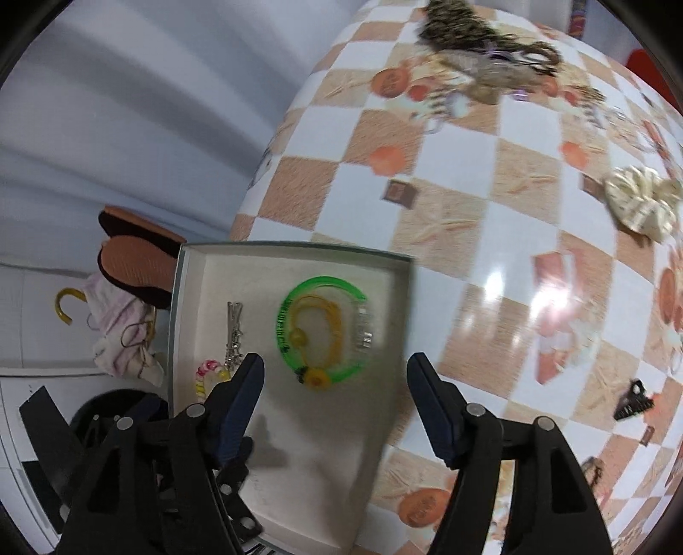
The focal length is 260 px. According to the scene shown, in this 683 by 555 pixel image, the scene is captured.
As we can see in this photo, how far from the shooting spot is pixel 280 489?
19.7 cm

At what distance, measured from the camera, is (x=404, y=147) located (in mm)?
190

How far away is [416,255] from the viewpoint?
0.596ft

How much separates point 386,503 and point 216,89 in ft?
1.780

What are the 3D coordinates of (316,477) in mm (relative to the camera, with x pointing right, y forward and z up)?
(-15, 186, -162)

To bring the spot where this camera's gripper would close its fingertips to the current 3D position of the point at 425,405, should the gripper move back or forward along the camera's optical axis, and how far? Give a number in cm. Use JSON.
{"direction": "back", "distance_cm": 4.2}

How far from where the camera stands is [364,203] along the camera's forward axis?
19.8 centimetres

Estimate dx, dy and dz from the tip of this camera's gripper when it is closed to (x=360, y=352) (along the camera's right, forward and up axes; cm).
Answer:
(1.6, 4.8, -0.6)

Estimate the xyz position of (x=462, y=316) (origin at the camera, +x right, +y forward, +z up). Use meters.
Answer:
(0.088, 0.166, -0.018)

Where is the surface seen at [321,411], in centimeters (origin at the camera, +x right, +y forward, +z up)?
(-1.0, 19.1, -9.4)

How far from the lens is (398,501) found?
163 mm

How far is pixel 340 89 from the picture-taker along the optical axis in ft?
0.714

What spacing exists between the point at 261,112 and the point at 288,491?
538mm

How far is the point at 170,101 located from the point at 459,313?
0.458 m

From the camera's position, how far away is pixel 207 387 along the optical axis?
0.235m

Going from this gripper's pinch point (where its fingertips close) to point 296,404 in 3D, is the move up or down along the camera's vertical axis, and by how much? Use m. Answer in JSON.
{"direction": "down", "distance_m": 0.056}

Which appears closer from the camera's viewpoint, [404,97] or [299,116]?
[404,97]

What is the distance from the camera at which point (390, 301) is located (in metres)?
0.182

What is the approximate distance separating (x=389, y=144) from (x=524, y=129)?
0.422ft

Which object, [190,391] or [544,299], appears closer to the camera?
[544,299]

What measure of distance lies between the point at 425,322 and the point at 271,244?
12.3 cm

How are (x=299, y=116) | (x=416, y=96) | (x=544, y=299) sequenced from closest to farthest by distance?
(x=544, y=299), (x=416, y=96), (x=299, y=116)

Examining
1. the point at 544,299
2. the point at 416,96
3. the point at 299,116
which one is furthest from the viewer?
the point at 299,116

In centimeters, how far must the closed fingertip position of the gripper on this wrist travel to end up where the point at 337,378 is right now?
5.0

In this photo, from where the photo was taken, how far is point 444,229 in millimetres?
176

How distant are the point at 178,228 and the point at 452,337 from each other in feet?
2.051

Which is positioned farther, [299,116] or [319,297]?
[299,116]
